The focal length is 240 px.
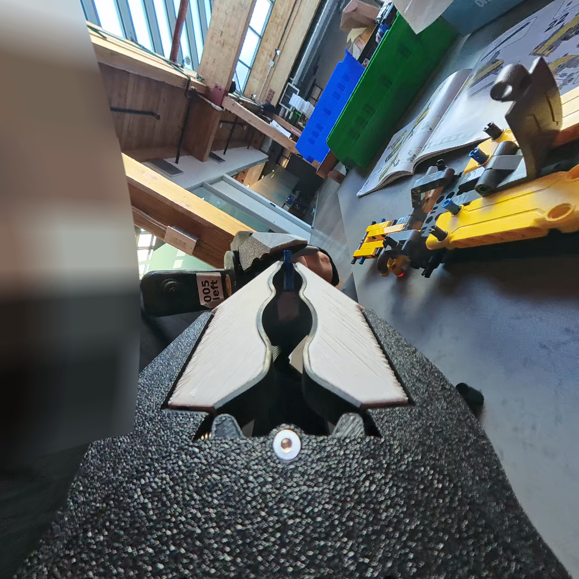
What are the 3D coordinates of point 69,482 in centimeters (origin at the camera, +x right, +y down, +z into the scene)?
(-17.7, 15.5, 19.5)

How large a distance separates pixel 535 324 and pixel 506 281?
0.028 meters

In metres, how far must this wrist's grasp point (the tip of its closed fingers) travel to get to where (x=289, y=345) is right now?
0.341

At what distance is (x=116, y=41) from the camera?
3056 millimetres

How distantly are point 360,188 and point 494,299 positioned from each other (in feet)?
1.393

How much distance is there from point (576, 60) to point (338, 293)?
218 mm

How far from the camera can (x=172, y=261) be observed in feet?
11.794

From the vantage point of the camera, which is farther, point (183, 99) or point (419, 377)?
point (183, 99)

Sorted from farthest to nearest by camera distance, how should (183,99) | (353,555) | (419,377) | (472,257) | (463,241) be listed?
1. (183,99)
2. (472,257)
3. (463,241)
4. (419,377)
5. (353,555)

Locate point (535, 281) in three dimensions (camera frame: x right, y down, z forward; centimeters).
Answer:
(11.2, -0.4, 11.1)

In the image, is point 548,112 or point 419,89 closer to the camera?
point 548,112

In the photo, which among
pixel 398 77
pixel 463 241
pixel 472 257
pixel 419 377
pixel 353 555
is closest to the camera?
pixel 353 555

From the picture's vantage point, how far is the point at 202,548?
1.52 inches

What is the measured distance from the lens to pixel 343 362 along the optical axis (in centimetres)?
7.5

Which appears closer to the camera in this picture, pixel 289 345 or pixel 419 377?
pixel 419 377

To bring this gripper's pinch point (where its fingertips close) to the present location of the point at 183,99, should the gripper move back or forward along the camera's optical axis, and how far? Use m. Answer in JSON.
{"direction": "forward", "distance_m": 4.292}

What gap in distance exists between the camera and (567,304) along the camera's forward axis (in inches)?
3.79

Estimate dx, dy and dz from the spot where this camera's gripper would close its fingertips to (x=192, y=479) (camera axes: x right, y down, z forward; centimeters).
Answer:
(-1.8, 5.0, -10.6)

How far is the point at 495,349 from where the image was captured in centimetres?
11.2

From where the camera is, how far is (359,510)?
0.043m

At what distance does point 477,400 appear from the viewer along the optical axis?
0.105 meters

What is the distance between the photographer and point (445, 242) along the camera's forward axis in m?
0.129

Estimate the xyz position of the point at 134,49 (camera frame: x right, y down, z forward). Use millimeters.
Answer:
(-2093, -3242, 3283)

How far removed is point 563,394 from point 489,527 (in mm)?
75

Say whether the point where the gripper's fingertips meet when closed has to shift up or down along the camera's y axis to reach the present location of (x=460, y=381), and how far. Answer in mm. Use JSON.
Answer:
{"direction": "down", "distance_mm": 59}

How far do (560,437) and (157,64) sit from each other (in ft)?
16.220

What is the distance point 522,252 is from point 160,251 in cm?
394.2
